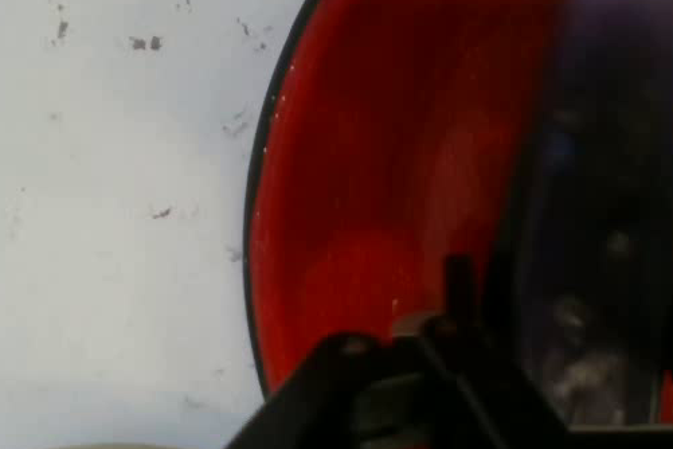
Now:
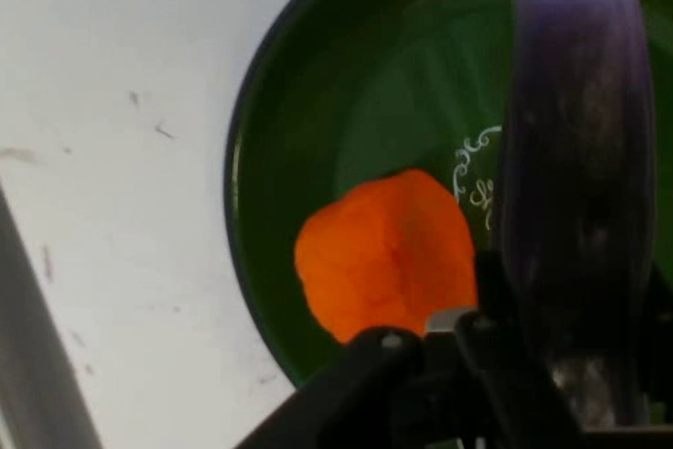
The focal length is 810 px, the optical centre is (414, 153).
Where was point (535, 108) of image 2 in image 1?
moved
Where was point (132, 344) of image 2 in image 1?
out of view
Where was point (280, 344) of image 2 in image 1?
out of view
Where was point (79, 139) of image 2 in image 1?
out of view
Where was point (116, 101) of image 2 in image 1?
out of view
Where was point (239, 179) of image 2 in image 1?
out of view
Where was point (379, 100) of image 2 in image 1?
out of view
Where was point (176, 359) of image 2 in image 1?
out of view
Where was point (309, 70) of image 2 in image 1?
out of view
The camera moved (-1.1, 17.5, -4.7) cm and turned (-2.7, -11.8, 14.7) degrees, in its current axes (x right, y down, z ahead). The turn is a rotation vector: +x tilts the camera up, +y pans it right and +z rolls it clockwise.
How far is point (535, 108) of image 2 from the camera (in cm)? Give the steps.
In image 1: it moved, so can't triangulate
Depth by eye ≈ 14.7 cm
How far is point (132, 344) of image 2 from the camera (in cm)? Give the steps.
In image 1: out of view, so can't triangulate
Depth by eye ≈ 39.0 cm
